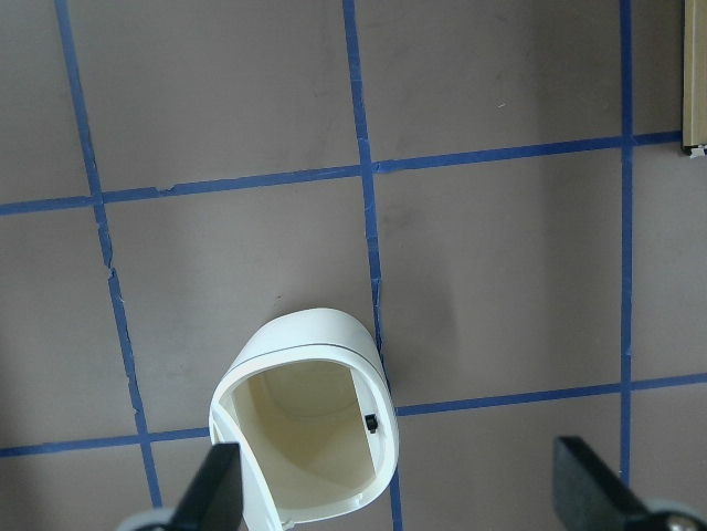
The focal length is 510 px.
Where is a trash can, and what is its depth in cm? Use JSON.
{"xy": [303, 401], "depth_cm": 48.9}
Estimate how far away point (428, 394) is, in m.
0.50
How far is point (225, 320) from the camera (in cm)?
47.8
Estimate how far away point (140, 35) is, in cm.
42.5
